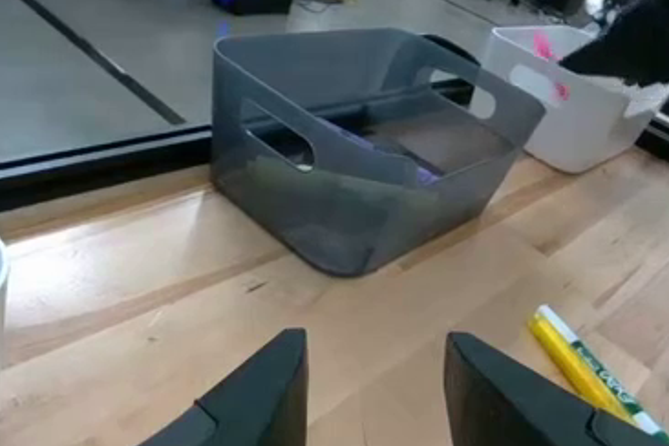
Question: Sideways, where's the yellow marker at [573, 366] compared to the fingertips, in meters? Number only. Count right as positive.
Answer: +0.115

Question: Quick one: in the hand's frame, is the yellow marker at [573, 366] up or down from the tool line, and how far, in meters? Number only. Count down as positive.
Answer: +0.103

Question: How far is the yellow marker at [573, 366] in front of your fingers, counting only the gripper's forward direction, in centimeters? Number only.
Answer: 17.4

